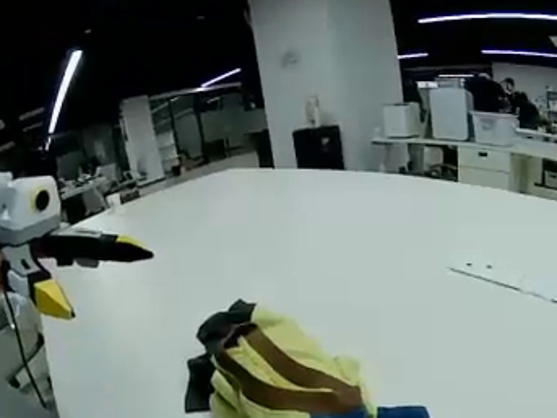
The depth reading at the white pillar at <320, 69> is 284 centimetres.
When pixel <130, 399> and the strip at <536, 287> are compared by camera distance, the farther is the strip at <536, 287>.
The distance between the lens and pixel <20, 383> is 102 centimetres.
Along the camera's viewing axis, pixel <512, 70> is 490 centimetres out.
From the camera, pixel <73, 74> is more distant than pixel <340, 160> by 122 centimetres.
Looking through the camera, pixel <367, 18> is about 294 centimetres away.
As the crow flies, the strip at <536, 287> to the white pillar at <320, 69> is 280 centimetres.
